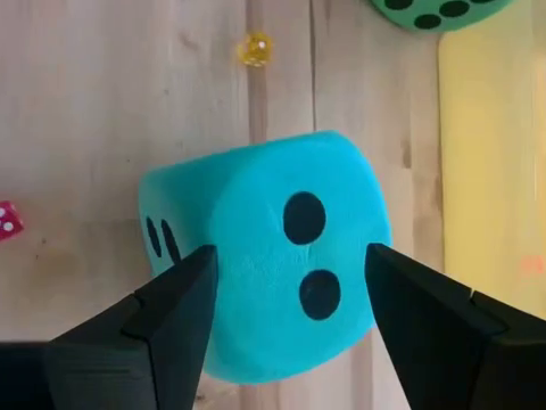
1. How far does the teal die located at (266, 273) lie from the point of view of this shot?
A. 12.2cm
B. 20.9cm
A
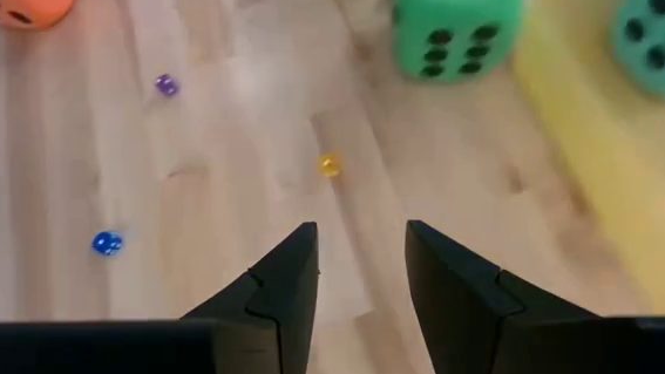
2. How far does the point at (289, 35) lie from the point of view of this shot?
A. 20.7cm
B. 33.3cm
B
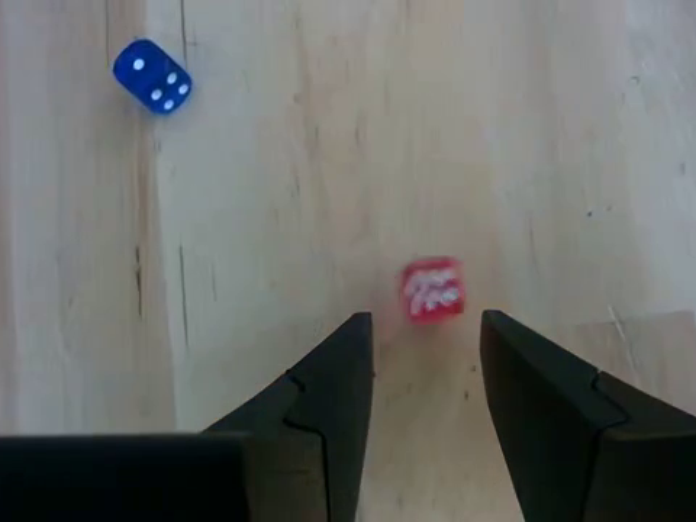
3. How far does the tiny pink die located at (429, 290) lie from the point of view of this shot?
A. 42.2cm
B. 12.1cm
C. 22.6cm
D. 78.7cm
B
